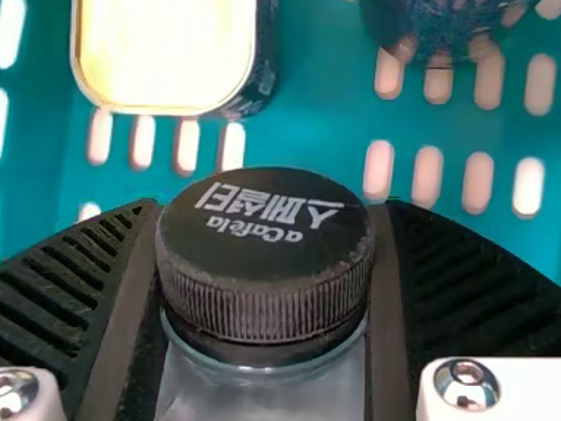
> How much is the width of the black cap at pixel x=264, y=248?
About 36 mm
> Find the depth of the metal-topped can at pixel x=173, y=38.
About 168 mm
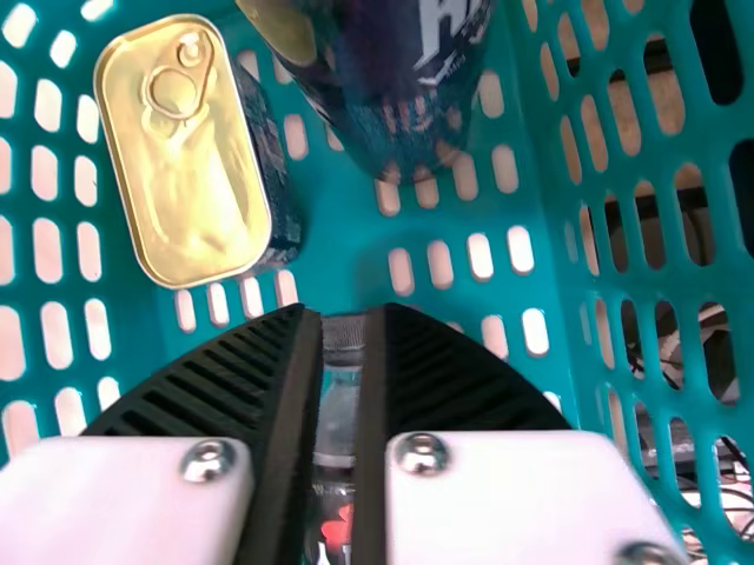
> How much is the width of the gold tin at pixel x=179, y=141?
About 54 mm
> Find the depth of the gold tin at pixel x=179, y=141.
About 173 mm
